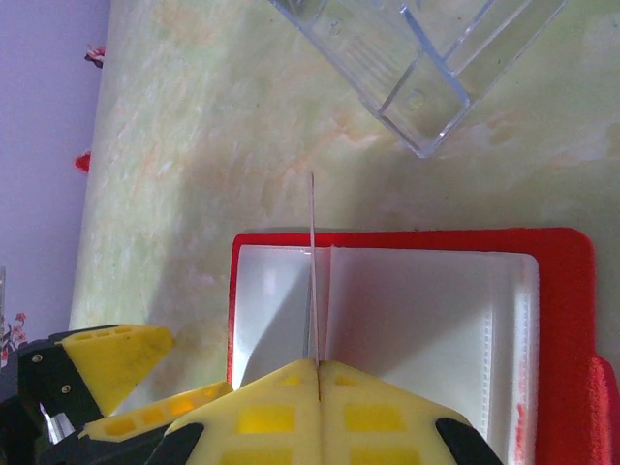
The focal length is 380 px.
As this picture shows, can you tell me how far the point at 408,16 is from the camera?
0.444 feet

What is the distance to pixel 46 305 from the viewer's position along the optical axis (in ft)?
1.890

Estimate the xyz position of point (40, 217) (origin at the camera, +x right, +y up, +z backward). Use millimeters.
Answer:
(-412, 24, -564)

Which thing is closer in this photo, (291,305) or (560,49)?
(560,49)

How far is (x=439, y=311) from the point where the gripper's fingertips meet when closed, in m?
0.042

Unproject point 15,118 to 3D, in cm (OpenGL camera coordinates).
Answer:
(-43.0, 16.5, -53.9)

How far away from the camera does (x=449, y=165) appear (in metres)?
0.120

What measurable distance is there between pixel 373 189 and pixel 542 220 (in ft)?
0.195

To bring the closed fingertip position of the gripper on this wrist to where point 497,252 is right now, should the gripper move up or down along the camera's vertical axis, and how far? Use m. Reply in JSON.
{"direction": "up", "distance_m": 0.031}

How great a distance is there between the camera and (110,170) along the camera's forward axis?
1.441 ft

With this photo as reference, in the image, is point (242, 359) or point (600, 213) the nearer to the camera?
point (600, 213)

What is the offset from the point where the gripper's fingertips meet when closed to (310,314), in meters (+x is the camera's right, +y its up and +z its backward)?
(-0.003, 0.004, -0.057)

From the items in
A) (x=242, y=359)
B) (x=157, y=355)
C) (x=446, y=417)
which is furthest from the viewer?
(x=157, y=355)

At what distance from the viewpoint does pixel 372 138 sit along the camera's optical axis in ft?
0.480

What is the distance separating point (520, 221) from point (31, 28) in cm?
70.9

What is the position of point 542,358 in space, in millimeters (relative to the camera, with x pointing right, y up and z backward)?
(56, -31, -91)

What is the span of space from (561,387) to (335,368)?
0.054 metres

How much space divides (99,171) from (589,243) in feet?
1.722

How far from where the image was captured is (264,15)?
21.6cm

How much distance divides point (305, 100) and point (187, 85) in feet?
0.506

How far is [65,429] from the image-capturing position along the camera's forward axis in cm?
22.2

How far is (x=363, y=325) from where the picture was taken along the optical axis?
0.133 metres

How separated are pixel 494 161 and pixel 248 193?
132mm

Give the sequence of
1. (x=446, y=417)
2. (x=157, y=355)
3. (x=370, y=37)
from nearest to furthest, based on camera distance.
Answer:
(x=446, y=417) < (x=370, y=37) < (x=157, y=355)

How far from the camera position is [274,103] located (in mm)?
199

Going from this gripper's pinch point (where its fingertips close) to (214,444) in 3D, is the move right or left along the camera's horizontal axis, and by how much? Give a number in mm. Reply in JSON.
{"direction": "left", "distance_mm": 17}

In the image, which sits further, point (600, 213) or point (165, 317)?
point (165, 317)
